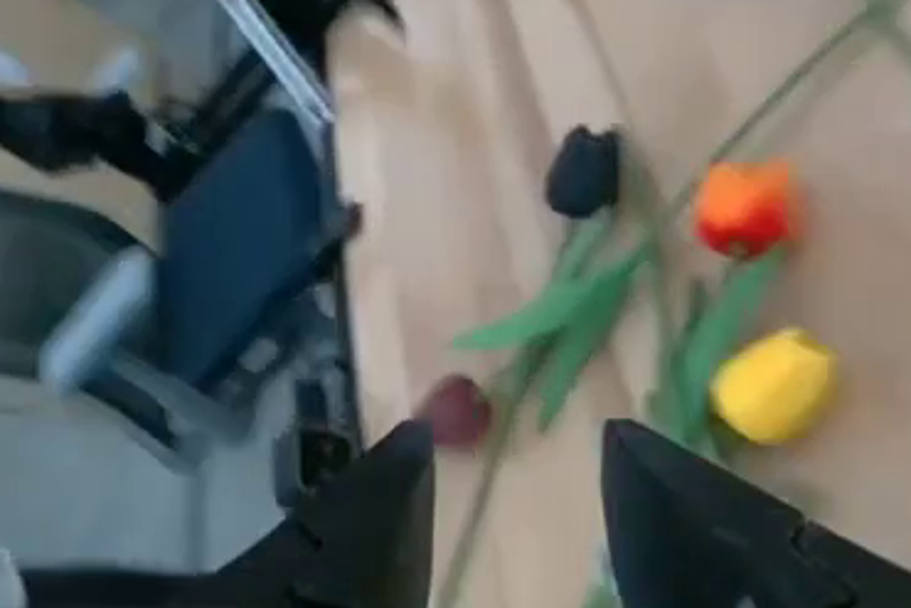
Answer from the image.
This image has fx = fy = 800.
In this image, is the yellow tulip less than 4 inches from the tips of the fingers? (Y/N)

N

